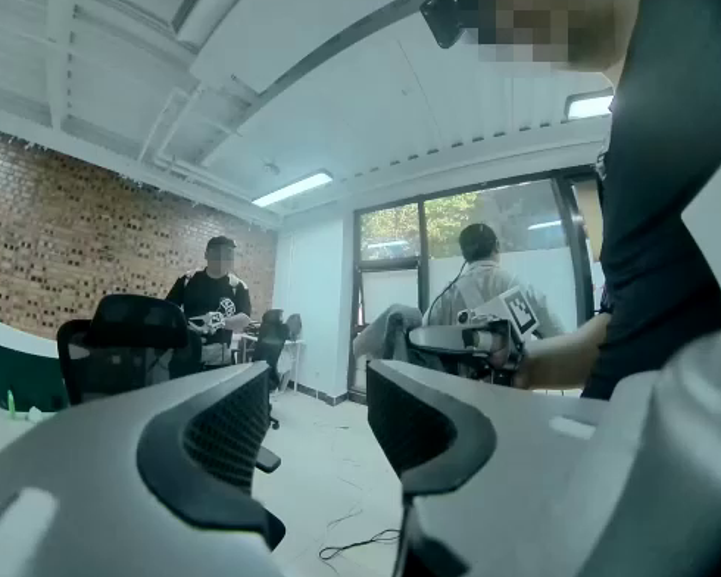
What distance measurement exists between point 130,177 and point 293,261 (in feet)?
8.572

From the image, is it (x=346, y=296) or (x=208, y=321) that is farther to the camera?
(x=346, y=296)

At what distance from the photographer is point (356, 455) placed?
1772 millimetres

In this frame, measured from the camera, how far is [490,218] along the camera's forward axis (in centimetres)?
239.8

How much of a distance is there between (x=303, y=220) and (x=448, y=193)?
221.6cm

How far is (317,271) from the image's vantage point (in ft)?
10.417

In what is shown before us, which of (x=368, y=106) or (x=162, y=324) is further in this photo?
(x=368, y=106)

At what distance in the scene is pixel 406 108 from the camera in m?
1.661

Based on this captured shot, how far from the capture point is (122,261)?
1.631 metres

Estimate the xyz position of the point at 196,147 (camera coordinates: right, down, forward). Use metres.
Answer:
(-1.934, -1.667, 1.875)

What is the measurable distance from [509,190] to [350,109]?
79.21 inches

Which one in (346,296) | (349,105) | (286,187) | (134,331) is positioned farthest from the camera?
(346,296)

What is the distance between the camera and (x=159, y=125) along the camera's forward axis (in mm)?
1349

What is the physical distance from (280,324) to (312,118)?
7.077 ft

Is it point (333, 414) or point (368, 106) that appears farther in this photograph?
point (333, 414)

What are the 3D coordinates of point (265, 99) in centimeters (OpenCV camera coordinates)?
(-74.5, -158.1, 134.1)

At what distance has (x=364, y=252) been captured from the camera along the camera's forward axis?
313.5 centimetres

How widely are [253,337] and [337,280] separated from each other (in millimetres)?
1440

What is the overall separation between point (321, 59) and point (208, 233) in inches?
102.52

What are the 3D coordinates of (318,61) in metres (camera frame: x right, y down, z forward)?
(-0.224, -1.575, 1.056)

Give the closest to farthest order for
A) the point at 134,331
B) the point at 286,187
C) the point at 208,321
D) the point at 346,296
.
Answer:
1. the point at 134,331
2. the point at 208,321
3. the point at 286,187
4. the point at 346,296

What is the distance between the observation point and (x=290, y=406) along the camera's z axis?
256.0cm

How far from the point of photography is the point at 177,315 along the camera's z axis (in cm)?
64.1
